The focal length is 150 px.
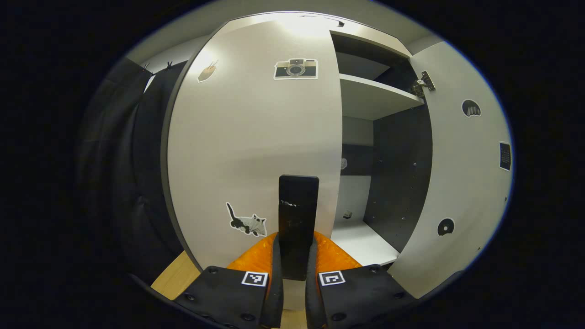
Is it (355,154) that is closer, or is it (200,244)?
(200,244)

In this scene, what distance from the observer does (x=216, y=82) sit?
16.4 centimetres

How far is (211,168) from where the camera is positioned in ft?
0.58

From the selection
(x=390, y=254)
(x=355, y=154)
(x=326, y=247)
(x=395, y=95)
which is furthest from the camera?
(x=355, y=154)

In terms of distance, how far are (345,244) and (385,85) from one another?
49.5cm

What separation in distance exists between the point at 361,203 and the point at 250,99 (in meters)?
0.53

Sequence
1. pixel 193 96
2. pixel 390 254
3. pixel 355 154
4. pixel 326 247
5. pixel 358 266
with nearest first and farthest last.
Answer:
1. pixel 358 266
2. pixel 326 247
3. pixel 193 96
4. pixel 390 254
5. pixel 355 154

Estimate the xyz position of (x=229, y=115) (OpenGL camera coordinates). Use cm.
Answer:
(-8.3, 7.7, -17.2)

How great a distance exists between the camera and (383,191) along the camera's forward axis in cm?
39.7

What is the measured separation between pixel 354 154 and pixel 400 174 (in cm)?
18.6

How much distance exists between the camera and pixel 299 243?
11.0 centimetres

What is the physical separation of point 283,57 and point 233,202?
257 millimetres

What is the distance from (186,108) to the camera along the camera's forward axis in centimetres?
16.8

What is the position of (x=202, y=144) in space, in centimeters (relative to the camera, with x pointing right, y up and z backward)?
(-12.4, 3.6, -17.5)

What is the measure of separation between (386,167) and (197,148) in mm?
481

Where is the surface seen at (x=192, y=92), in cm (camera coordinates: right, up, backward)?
(-16.0, 13.6, -16.5)

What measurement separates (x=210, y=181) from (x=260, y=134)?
0.10 metres

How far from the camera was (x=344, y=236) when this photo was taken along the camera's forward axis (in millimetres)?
418

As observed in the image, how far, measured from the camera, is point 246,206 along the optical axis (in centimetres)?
18.3

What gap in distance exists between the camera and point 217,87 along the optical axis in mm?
165

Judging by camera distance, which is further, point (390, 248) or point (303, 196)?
point (390, 248)

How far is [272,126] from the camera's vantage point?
174 mm

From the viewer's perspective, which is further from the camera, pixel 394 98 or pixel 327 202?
pixel 394 98
